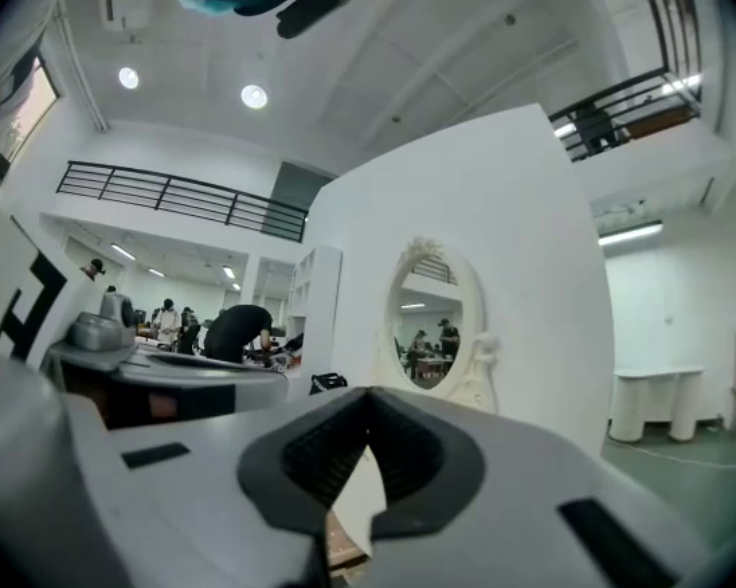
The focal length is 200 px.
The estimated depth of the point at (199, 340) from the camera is 7.9 ft.
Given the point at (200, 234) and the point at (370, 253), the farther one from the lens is the point at (200, 234).
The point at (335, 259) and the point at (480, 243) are 4.4 ft apart.
